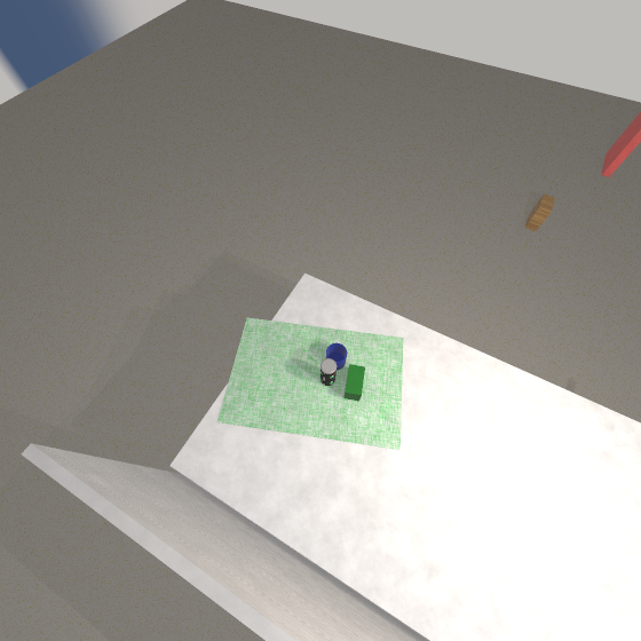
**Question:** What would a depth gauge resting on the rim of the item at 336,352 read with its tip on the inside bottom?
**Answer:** 7.3 cm.

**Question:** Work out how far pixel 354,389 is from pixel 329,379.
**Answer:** 8.9 cm.

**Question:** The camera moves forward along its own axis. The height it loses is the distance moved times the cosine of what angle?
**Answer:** 29°.

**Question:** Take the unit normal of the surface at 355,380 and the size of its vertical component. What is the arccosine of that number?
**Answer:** 0°.

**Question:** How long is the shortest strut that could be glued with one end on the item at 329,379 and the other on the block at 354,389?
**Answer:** 4.0 cm.

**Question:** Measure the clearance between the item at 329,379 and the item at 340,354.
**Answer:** 1.3 cm.

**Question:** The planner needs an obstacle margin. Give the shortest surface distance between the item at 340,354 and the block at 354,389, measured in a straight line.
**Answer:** 2.3 cm.

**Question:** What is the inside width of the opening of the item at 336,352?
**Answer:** 6.7 cm.

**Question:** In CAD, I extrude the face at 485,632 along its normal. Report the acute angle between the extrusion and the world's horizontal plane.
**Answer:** 90°.

